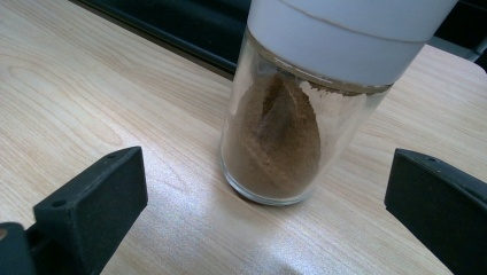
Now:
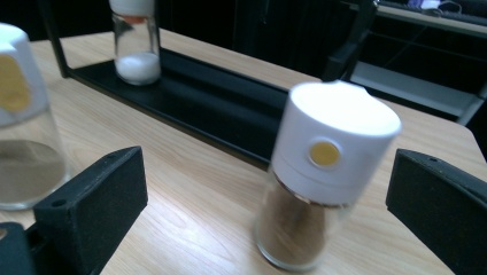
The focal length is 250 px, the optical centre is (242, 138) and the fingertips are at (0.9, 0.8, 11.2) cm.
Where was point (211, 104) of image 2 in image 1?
[180, 6]
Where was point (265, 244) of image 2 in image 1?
[233, 170]
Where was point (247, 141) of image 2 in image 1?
[221, 48]
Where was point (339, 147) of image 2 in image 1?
out of view
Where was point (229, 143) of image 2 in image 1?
[198, 48]
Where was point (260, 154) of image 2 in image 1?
[234, 61]
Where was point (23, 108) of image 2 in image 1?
out of view
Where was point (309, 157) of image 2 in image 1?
out of view
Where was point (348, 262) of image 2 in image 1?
[343, 198]
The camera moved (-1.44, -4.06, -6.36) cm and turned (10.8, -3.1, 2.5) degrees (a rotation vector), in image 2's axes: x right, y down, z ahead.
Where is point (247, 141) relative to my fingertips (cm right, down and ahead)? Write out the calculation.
In image 1: (221, 48)
Lens distortion: small
With the camera's turn undone = (221, 48) rotated by (-10.8, 3.1, -2.5) degrees = (233, 99)
Shift in y = 99 - 141 = -42 px
Pixels from centre = 99 - 138 = -39 px
Depth = (focal length * move down - pixels from centre * move ahead) / shift = (250 * (-4.06) - (-39) * (-6.36)) / (-42) = (-1015 - 248.04) / (-42) = -1263.04 / (-42) = 30.1 cm
Right of the camera = (x - centre x) * depth / focal length = (247 - 242) * 30.1 / 250 = 0.6 cm
Down from the camera = (y - centre y) * depth / focal length = (141 - 138) * 30.1 / 250 = 0.4 cm
Offset = (right, down, depth) - fingertips = (0.6, 0.4, 30.1) - (0.9, 0.8, 11.2) = (-0.3, -0.4, 18.9) cm
Between the fingers? no
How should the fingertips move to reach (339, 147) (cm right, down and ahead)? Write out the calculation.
In image 1: out of view, so can't triangulate
Estimated depth: about 11.7 cm
Right of the camera = (x - centre x) * depth / focal length = (339 - 242) * 11.7 / 250 = 4.5 cm
Down from the camera = (y - centre y) * depth / focal length = (147 - 138) * 11.7 / 250 = 0.4 cm
Offset = (right, down, depth) - fingertips = (4.5, 0.4, 11.7) - (0.9, 0.8, 11.2) = (3.6, -0.4, 0.5) cm
Between the fingers? maybe
